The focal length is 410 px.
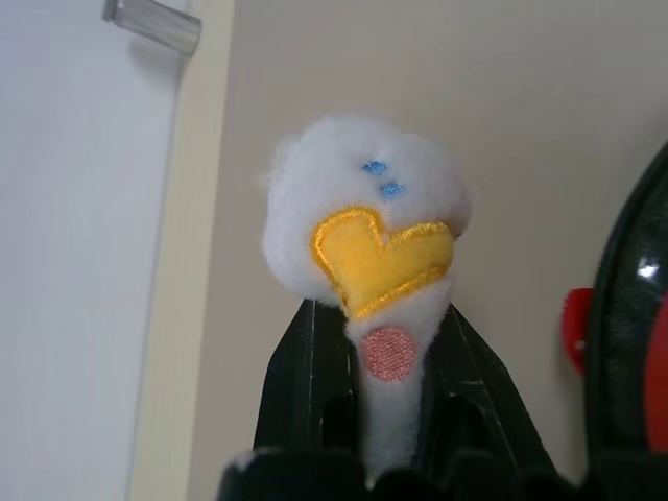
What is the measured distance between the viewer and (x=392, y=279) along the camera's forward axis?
0.210 ft

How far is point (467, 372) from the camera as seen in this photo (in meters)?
0.06

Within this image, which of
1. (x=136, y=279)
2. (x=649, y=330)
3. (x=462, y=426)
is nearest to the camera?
(x=462, y=426)

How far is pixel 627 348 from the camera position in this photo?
0.11 metres

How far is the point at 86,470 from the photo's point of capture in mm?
480

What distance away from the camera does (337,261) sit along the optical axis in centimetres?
6.7

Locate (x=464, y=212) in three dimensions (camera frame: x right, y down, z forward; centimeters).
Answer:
(2.5, -0.8, 7.7)

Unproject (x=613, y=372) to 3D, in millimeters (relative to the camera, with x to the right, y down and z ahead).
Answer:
(74, 31, 108)

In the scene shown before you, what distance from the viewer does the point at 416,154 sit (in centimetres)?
7.4

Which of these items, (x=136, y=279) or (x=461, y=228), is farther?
(x=136, y=279)

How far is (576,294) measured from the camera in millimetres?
119

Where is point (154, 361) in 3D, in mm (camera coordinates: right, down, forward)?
(-207, 126, 488)

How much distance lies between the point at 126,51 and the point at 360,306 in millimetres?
643

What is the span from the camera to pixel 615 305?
109mm

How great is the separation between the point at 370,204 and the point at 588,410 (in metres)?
0.09

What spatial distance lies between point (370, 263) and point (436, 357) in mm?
18

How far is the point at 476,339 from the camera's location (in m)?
0.07

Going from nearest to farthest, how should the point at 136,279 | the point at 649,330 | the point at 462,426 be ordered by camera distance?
1. the point at 462,426
2. the point at 649,330
3. the point at 136,279

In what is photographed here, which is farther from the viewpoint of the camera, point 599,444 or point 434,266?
point 599,444

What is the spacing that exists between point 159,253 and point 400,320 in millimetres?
532

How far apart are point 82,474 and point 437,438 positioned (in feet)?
1.84

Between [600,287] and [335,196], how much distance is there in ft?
0.28

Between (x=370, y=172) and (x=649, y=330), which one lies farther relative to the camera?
(x=649, y=330)
